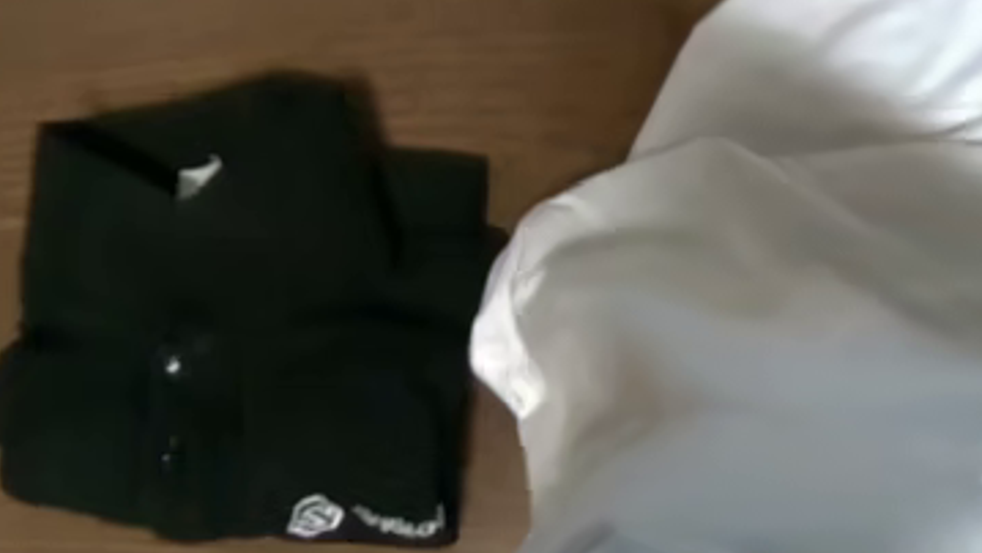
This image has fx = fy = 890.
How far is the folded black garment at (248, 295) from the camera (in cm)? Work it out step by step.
Actual size ≈ 21.9 cm
Opposite edges: (211, 540), (282, 72)
Size in pixels = √((282 − 211)² + (540 − 72)²) = 473 px
Distance = focal length × actual size ÷ size in pixels = 890 × 21.9 ÷ 473 = 41.2 cm
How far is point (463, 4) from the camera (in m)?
0.44
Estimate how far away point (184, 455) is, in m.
0.37
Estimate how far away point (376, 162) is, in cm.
41.6
